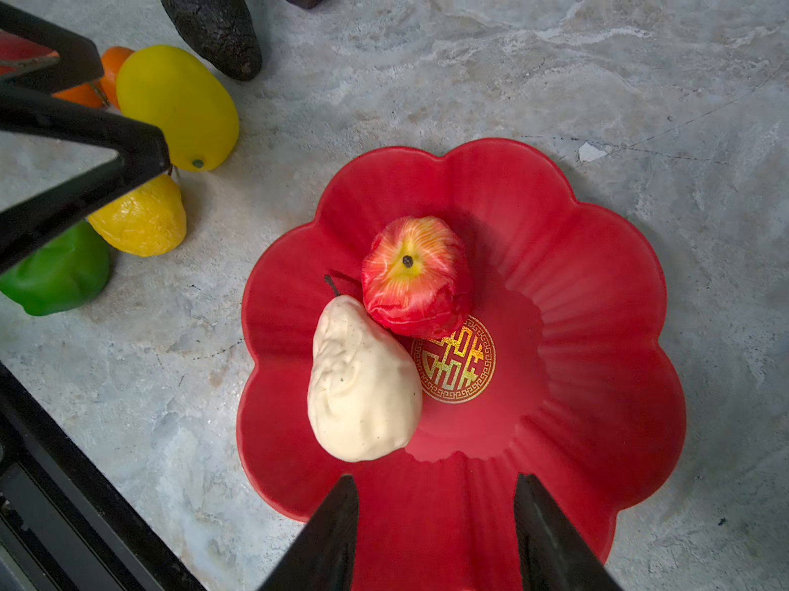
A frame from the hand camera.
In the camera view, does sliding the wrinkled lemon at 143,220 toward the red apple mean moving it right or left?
right
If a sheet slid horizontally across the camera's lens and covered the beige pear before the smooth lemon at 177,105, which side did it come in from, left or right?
right
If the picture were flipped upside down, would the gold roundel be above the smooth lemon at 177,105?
yes
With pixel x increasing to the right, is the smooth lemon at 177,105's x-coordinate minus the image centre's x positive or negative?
negative
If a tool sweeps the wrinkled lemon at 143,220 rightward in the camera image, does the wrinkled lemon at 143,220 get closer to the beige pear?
yes
